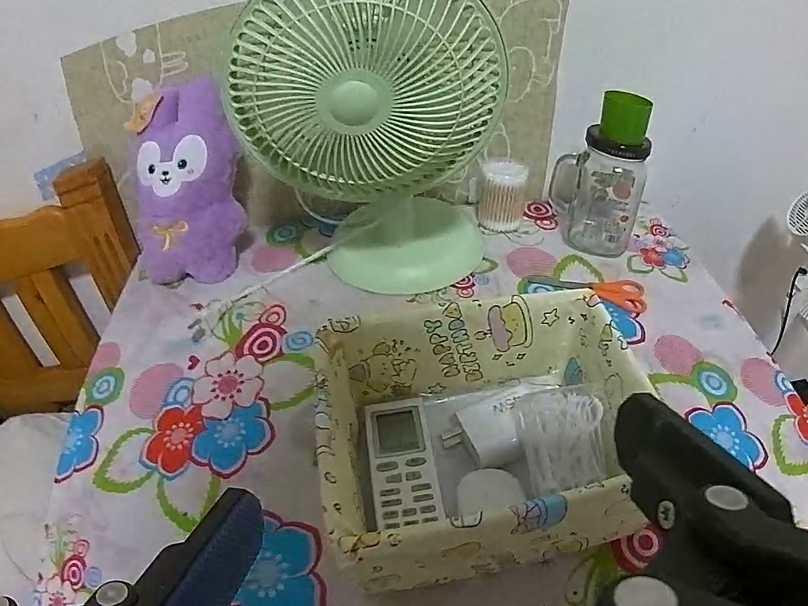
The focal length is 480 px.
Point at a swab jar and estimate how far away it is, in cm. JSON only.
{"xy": [505, 192], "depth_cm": 52.6}
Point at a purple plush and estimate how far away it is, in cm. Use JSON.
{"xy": [188, 184], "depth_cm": 41.7}
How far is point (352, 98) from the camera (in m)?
0.288
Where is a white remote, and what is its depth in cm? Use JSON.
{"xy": [403, 466], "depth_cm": 31.4}
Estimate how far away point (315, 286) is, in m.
0.485
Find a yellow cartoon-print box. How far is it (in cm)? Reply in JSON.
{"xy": [493, 544], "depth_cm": 22.9}
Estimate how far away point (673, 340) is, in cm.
44.5
